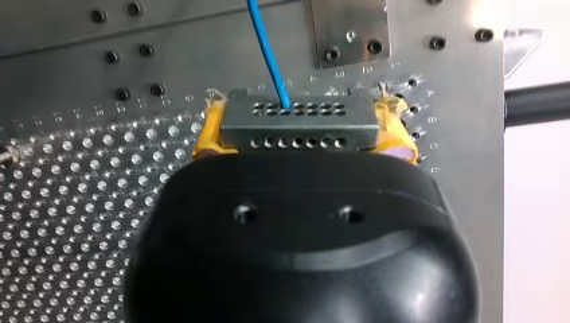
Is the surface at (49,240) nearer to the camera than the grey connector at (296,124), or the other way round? the grey connector at (296,124)
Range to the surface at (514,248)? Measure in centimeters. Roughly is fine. approx. 36 centimeters
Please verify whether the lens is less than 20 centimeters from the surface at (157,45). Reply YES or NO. NO
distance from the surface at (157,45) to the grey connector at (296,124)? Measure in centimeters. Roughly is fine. approx. 23 centimeters
